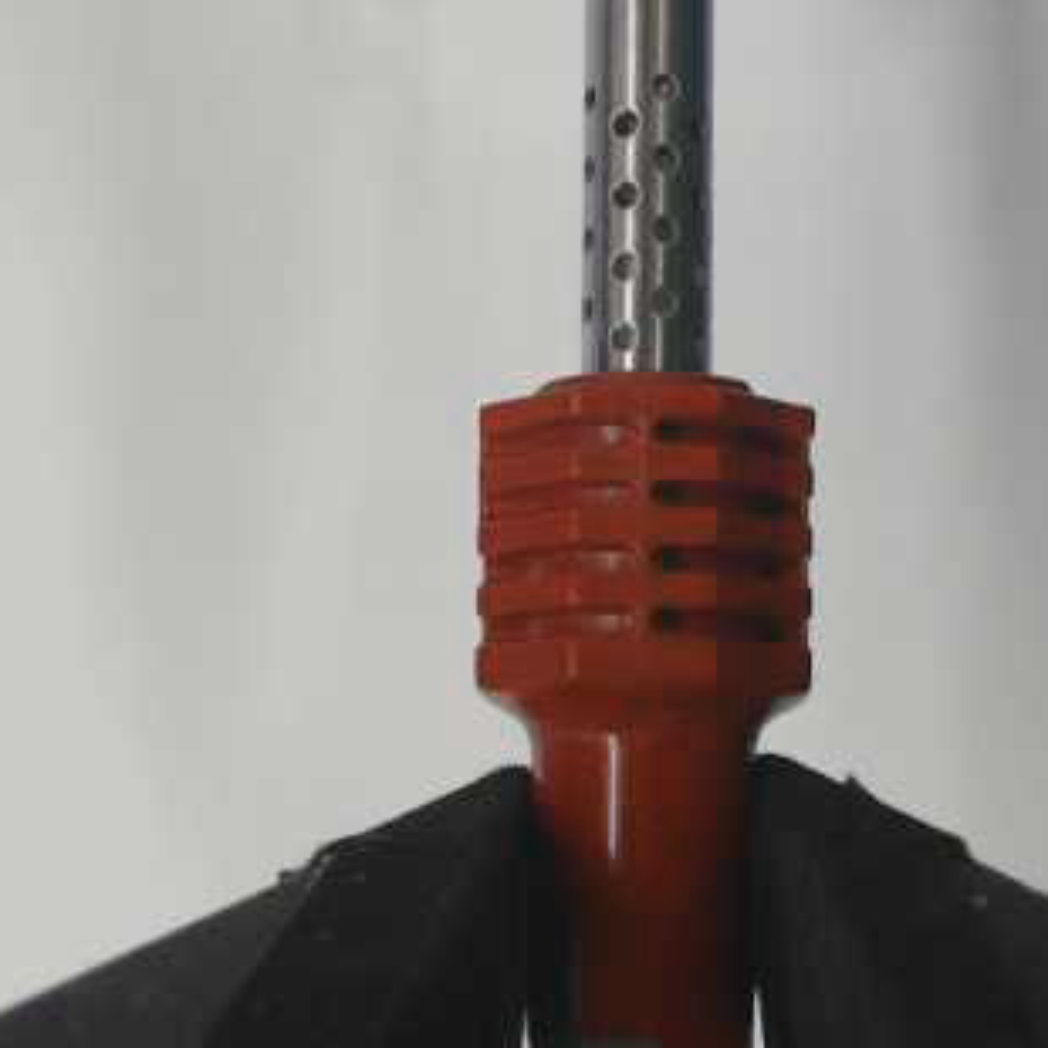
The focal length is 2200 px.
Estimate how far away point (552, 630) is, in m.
0.154
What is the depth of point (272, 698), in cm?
25.2
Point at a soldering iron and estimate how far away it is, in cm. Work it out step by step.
Position in the image: (640, 731)
Endpoints: (479, 670), (806, 675)
Size in pixels = √((806 - 479)² + (675 - 670)²) = 327 px
Actual size ≈ 2.3 cm
Depth = focal length · actual size / size in pixels = 2200 · 2.3 / 327 = 15.5 cm
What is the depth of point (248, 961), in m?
0.104
